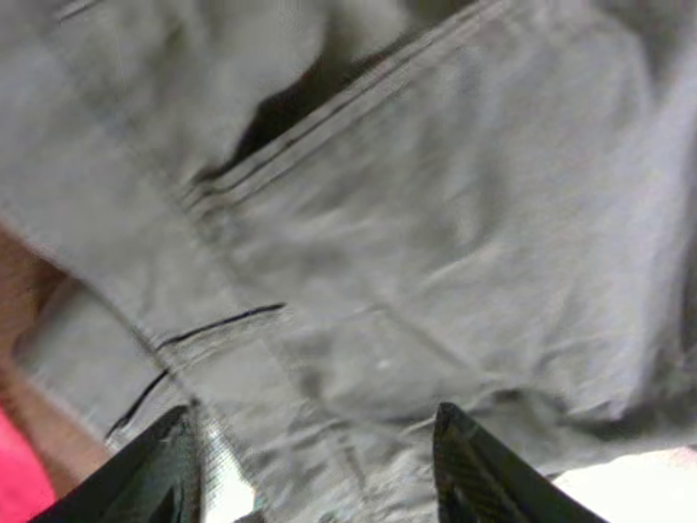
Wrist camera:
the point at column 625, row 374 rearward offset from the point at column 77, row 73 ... 3.9 inches
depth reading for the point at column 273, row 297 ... 7.5 inches
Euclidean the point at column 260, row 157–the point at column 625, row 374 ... 8.8 inches
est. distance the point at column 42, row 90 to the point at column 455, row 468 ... 6.9 inches
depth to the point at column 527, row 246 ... 8.8 inches
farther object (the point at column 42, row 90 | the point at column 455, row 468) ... the point at column 42, row 90
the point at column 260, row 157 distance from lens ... 7.1 inches
